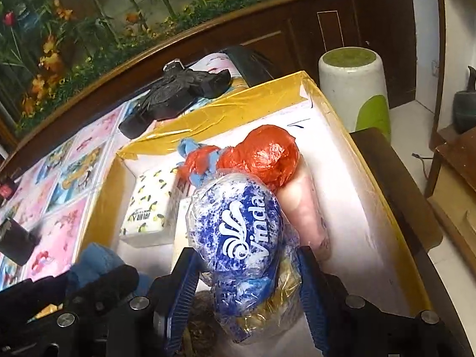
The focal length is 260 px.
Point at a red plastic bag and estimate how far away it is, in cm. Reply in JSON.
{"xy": [267, 154], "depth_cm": 15.5}
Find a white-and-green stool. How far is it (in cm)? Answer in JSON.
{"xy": [351, 72], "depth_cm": 83.2}
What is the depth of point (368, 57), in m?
0.852
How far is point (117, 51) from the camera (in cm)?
101.8
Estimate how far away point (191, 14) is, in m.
0.989
